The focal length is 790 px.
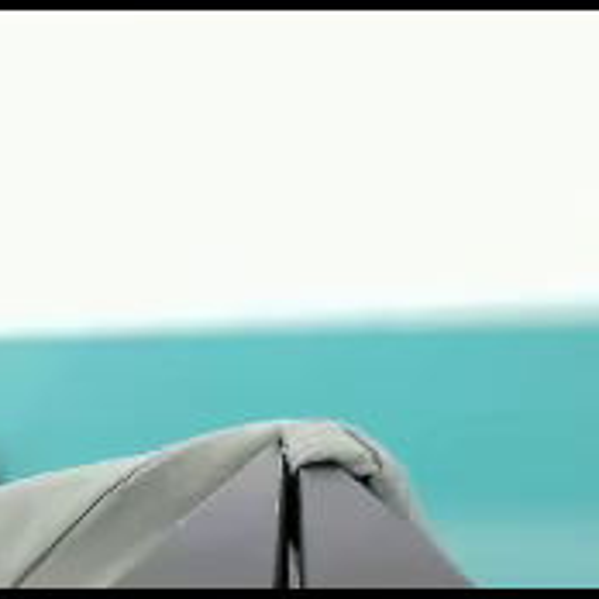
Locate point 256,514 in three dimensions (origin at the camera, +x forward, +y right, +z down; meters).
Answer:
(0.126, -0.007, 0.035)

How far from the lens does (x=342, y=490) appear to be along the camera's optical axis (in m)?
0.14

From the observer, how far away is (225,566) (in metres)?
0.11

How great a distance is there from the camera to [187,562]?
0.11 metres

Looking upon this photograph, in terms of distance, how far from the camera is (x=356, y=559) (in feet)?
0.37

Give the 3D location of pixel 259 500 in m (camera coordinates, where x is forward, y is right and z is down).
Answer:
(0.133, -0.007, 0.034)

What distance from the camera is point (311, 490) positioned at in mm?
141

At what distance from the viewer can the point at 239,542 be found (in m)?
0.12

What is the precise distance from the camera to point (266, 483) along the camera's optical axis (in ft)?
0.47

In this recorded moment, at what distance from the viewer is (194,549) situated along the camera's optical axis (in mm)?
113

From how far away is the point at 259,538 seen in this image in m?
0.12
